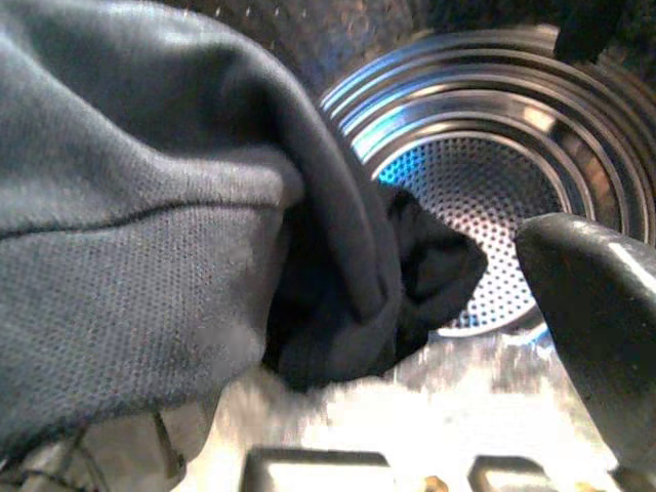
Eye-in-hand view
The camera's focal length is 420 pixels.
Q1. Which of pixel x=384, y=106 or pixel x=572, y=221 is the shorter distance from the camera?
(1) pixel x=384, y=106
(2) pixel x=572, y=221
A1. (2)

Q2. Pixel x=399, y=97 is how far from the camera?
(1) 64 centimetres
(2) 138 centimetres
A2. (1)

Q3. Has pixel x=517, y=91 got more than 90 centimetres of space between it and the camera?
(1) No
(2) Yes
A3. (1)

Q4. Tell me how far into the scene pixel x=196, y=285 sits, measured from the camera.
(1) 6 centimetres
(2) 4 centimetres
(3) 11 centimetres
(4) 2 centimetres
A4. (1)

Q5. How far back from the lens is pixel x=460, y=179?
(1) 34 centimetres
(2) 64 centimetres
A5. (2)

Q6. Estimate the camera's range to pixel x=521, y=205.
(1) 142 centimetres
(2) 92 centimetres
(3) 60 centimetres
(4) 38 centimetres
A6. (3)

